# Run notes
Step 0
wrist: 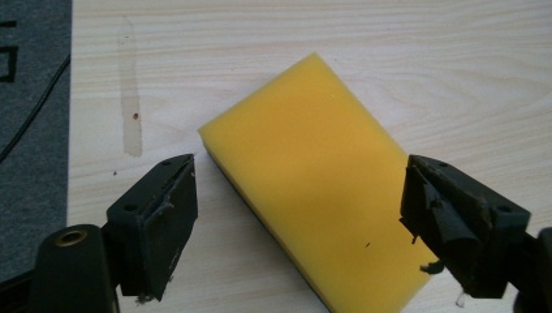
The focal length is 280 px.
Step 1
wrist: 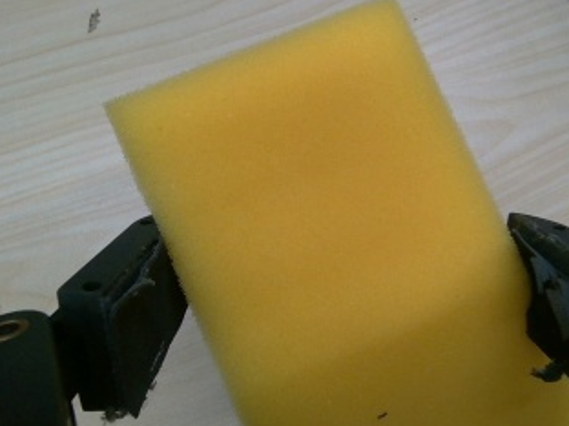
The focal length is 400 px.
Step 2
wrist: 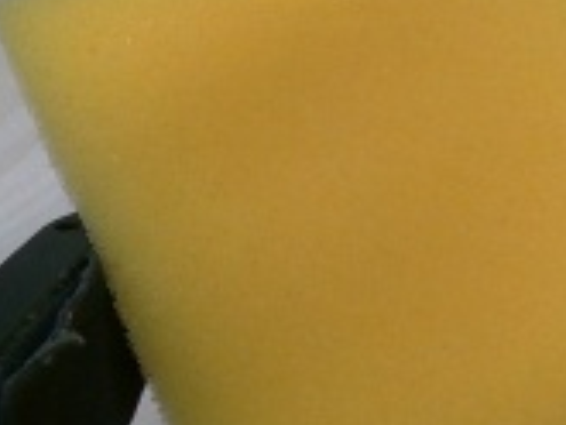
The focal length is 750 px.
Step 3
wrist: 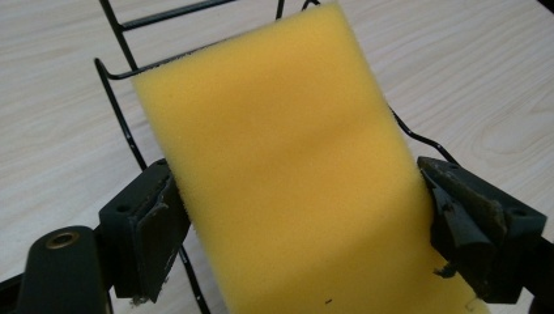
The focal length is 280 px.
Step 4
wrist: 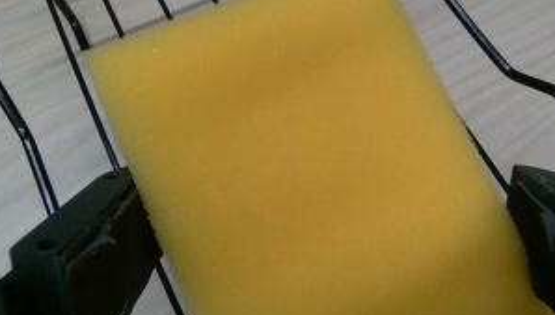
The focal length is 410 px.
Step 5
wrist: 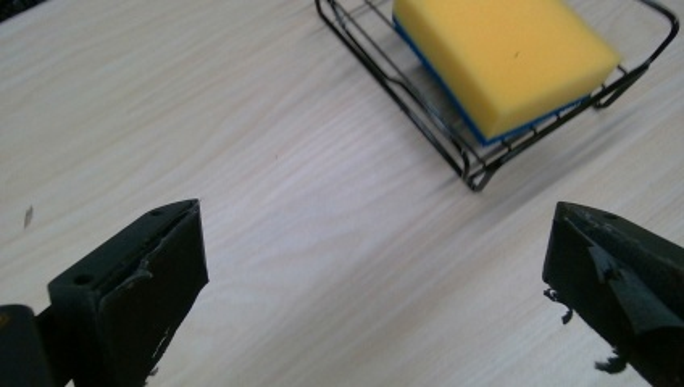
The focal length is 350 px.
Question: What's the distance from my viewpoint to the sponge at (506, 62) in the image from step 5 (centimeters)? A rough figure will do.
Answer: 18 centimetres.

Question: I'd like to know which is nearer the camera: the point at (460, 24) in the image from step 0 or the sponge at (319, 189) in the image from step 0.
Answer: The sponge at (319, 189) in the image from step 0.

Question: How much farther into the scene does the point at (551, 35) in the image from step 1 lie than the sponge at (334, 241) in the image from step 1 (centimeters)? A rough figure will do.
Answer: 14 centimetres.

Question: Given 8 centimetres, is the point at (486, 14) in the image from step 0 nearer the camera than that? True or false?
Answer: False.

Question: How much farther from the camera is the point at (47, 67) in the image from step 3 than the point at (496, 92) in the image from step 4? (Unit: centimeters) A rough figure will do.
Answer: 3 centimetres.

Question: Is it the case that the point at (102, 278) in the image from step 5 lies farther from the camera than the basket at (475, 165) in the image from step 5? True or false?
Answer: False.

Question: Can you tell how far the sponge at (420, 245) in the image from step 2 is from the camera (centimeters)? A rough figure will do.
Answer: 8 centimetres.

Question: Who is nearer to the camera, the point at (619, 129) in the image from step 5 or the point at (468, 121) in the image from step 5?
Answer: The point at (468, 121) in the image from step 5.

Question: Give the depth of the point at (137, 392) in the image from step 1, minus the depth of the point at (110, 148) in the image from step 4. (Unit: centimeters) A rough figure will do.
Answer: -10 centimetres.

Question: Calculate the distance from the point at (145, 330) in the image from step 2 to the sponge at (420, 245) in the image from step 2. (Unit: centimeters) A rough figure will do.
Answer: 3 centimetres.

